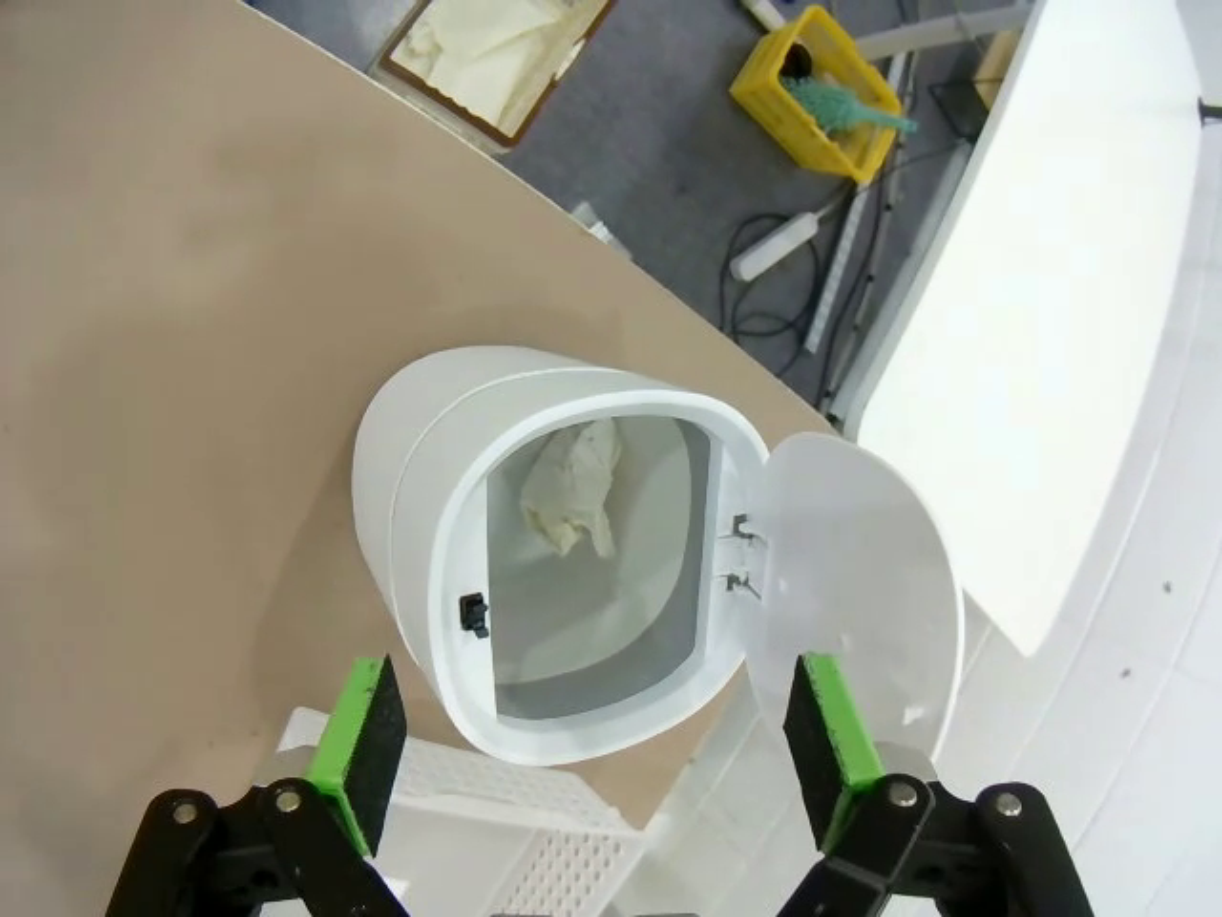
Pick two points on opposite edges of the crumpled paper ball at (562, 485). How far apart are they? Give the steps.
Physical span ~ 4.2 cm
Endpoints: (523, 482), (610, 489)
Span in pixels = sqrt((610 - 523)**2 + (489 - 482)**2) = 87 px
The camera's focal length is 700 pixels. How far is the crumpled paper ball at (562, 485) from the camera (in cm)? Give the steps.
Distance = focal length * physical span / span in pixels = 700 * 4.2 / 87 = 33.8 cm
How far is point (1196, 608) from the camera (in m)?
0.926
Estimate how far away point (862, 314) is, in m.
1.663
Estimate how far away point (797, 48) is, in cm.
128.9
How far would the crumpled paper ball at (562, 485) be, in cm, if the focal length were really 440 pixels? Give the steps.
Distance = focal length * physical span / span in pixels = 440 * 4.2 / 87 = 21.2 cm
